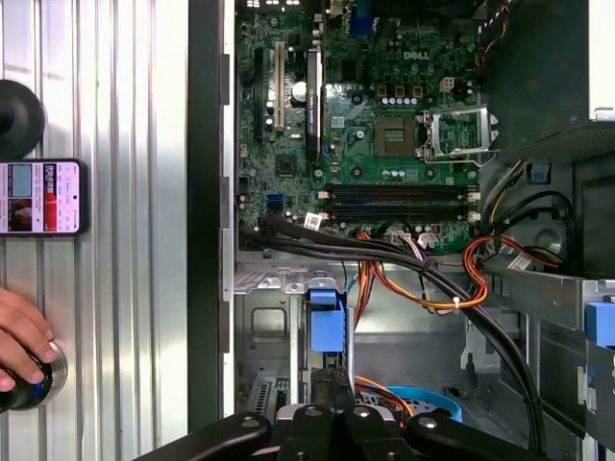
(1) Could you figure out which of point column 390, row 256 and the phone at column 41, row 198 is farther away?
Solution: The phone at column 41, row 198
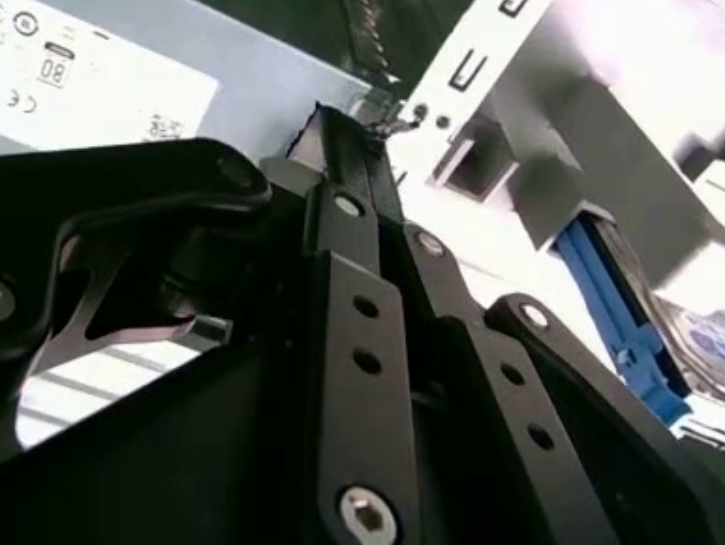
(2) Could you figure out which of point column 301, row 269 and point column 308, row 38 is farther away?
Solution: Point column 308, row 38
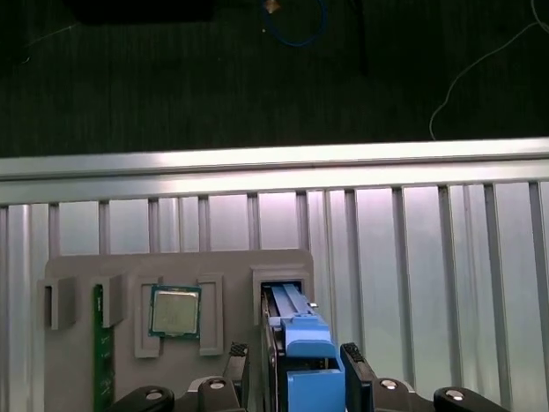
(3) Could you figure out which of point column 448, row 108 and point column 128, row 228 is farther away?
Solution: Point column 448, row 108
